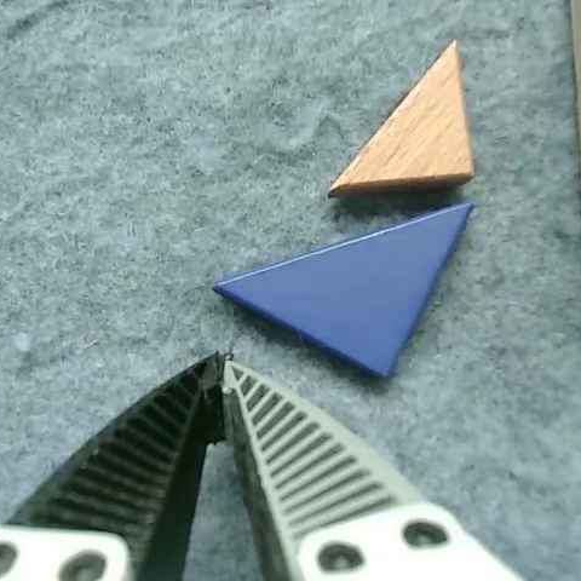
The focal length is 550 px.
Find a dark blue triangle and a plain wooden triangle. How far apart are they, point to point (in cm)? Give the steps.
Dark blue triangle: at (351, 292), depth ~ 12.9 cm
Plain wooden triangle: at (416, 133), depth ~ 13.1 cm
Gap in the image plane ~ 4.1 cm
Depth gap = 13.1 - 12.9 = 0.2 cm
Distance = sqrt(gap in the image plane**2 + depth gap**2) = sqrt(4.1**2 + 0.2**2) = 4.1 cm
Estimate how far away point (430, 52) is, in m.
0.142
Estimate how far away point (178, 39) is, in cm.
15.0
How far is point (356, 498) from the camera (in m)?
0.082
